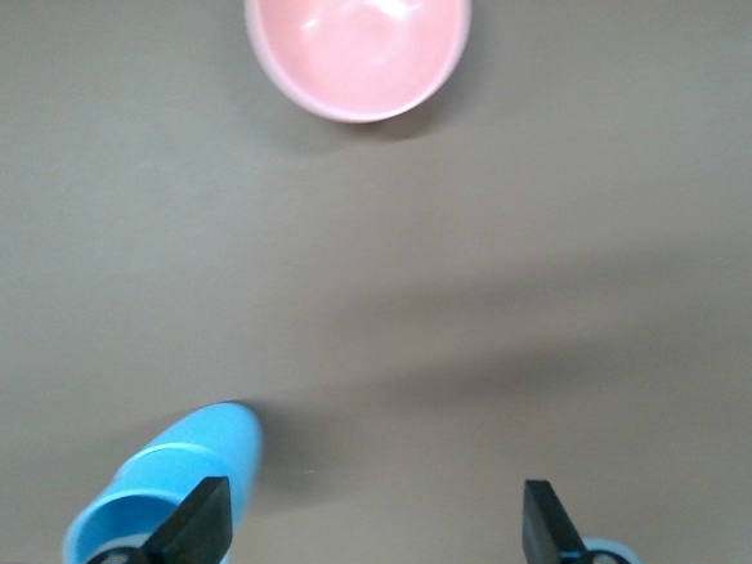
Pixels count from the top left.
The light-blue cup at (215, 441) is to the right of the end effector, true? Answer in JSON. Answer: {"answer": false}
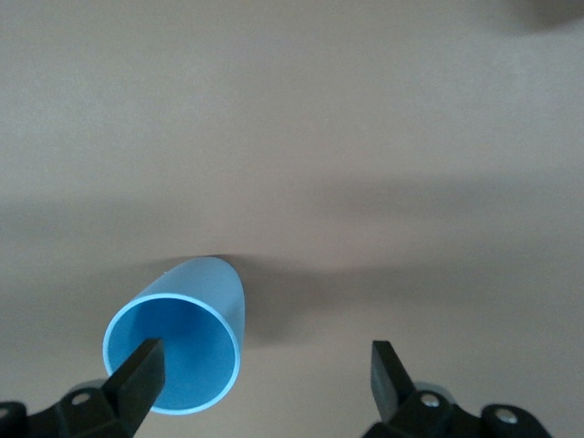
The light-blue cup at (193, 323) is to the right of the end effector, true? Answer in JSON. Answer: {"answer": false}
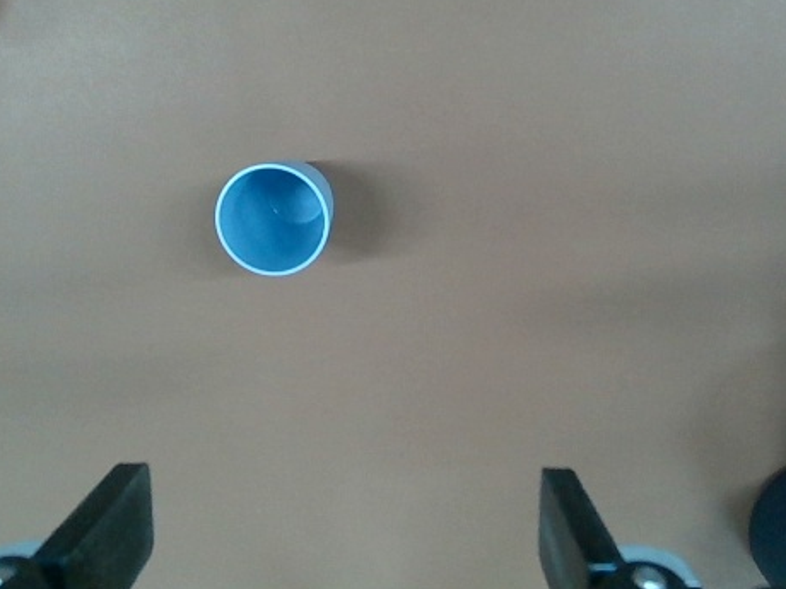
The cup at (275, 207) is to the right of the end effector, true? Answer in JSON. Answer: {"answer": false}
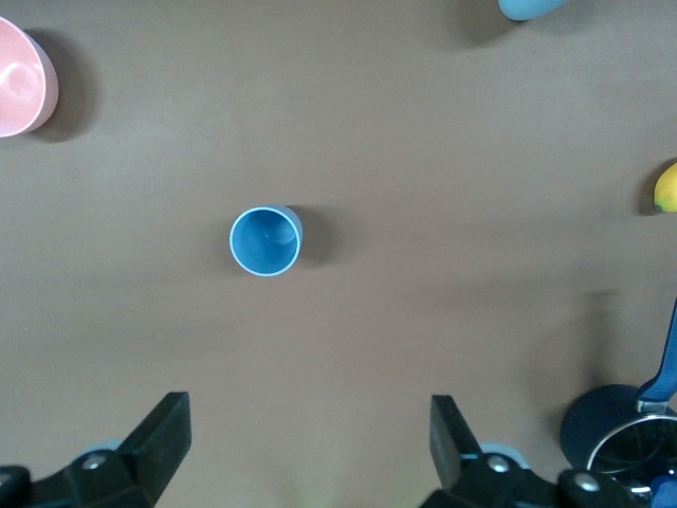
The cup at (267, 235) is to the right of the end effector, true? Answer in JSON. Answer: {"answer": false}
